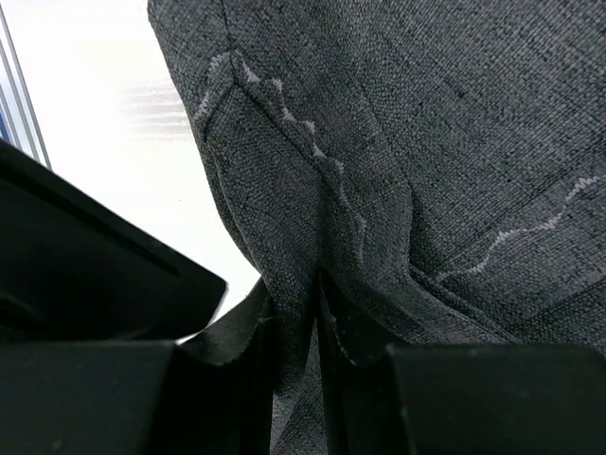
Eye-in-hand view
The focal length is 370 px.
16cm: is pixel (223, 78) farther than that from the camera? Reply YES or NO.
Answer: NO
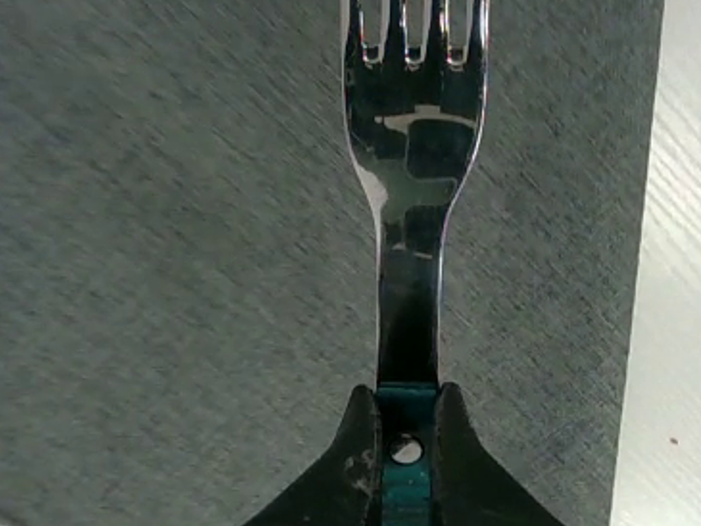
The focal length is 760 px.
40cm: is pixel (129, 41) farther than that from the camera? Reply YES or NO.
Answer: NO
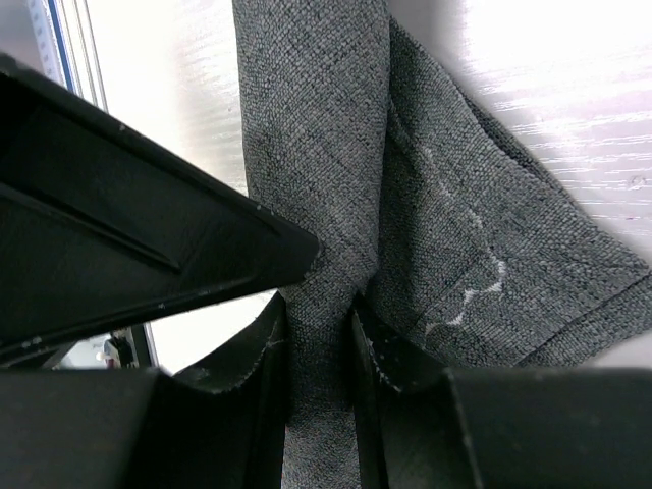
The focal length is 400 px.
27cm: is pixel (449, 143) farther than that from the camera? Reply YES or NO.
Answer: NO
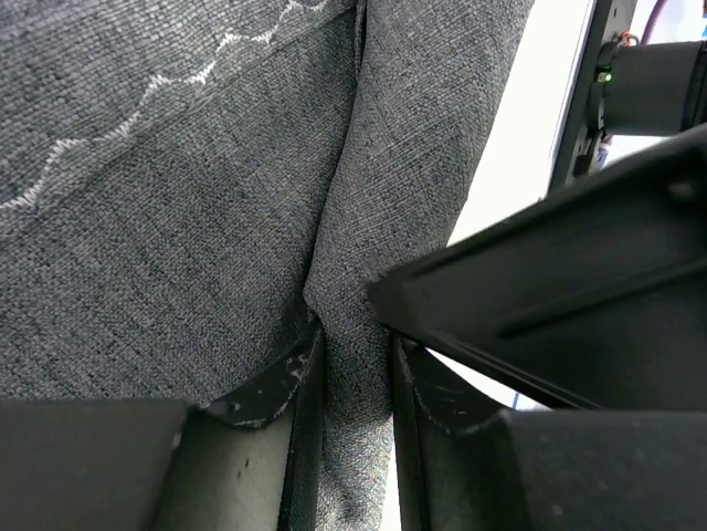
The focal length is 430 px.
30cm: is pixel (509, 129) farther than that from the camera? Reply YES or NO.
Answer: NO
